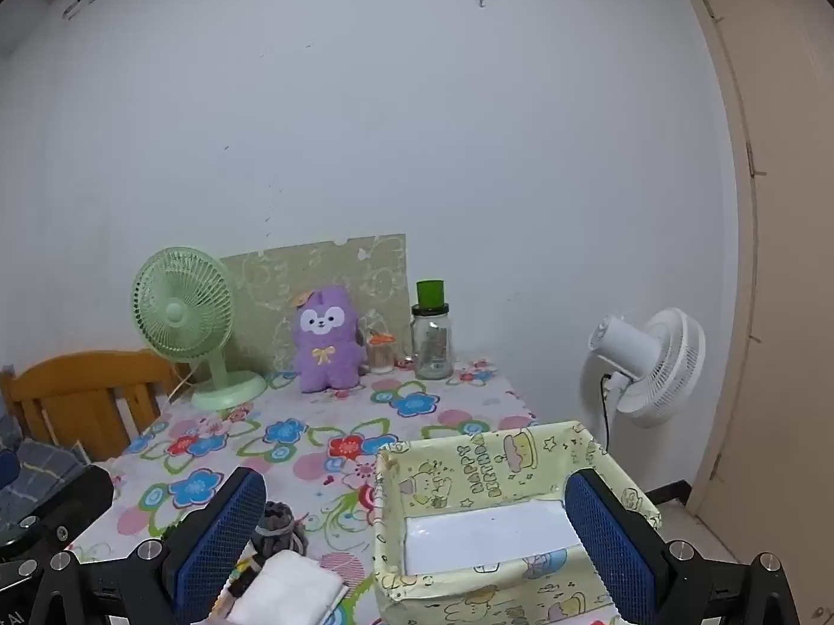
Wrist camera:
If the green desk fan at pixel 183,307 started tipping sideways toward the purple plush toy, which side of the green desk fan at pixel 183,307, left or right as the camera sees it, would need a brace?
Right
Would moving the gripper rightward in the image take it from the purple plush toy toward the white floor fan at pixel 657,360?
Yes
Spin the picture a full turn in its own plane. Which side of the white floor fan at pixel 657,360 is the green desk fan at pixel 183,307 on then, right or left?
Left
